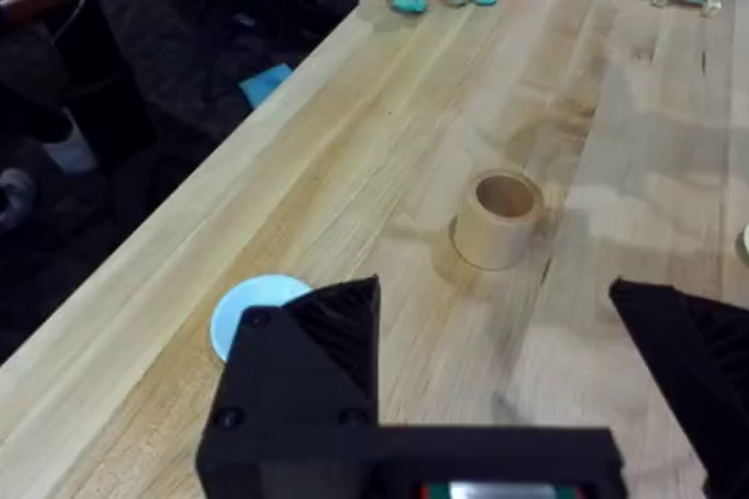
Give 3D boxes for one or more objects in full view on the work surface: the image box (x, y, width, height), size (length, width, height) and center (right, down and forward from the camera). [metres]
- brown cardboard cylinder: [454, 170, 90, 100], [0.060, 0.058, 0.057], [0.095, -0.021, 0.401] m

